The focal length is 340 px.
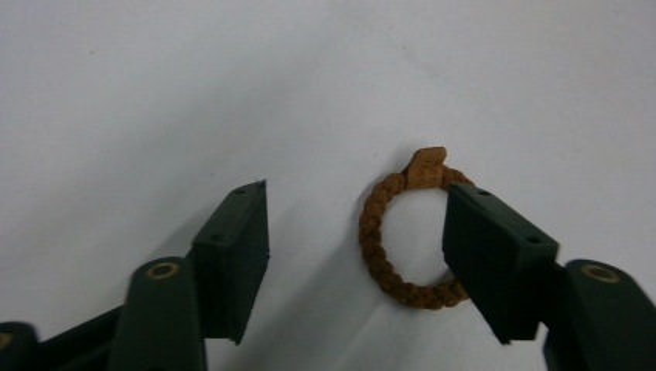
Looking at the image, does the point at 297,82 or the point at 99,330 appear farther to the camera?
the point at 297,82

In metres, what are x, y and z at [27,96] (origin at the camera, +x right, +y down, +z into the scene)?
(-0.113, -0.033, 0.125)

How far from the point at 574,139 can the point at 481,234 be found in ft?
0.36

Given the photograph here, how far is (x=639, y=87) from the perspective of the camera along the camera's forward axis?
6.59 inches

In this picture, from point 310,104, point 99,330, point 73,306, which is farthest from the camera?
point 310,104

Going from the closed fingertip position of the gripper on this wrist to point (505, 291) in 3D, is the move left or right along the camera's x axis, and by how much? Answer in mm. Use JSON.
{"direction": "right", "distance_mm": 29}

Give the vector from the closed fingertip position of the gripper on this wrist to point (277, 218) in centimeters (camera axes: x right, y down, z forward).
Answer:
(-2.8, 0.5, 1.2)

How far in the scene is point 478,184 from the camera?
0.14 meters

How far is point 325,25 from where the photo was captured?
151 millimetres

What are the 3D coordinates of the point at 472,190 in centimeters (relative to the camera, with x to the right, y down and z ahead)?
(4.0, 0.1, 9.2)

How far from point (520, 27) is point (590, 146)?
68mm

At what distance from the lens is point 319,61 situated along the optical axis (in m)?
0.15

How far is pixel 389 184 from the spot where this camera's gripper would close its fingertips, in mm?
18

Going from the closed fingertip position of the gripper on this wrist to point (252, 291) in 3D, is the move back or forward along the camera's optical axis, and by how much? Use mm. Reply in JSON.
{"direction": "back", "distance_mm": 32}

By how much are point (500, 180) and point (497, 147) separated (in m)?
0.01

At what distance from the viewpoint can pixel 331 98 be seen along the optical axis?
142mm

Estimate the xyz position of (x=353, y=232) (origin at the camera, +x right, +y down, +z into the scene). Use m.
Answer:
(0.010, 0.018, 0.128)

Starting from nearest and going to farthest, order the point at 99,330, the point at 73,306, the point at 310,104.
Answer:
the point at 99,330 < the point at 73,306 < the point at 310,104

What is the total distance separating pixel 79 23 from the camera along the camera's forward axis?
0.443 feet

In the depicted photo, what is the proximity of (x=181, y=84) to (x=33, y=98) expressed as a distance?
0.05 meters

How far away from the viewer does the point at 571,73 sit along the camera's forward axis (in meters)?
0.16

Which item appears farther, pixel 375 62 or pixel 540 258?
pixel 375 62

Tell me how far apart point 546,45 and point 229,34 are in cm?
15.4

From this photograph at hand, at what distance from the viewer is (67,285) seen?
110 millimetres

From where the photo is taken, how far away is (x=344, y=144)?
0.14 metres

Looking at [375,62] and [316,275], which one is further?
[375,62]

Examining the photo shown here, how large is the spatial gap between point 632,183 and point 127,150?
0.21m
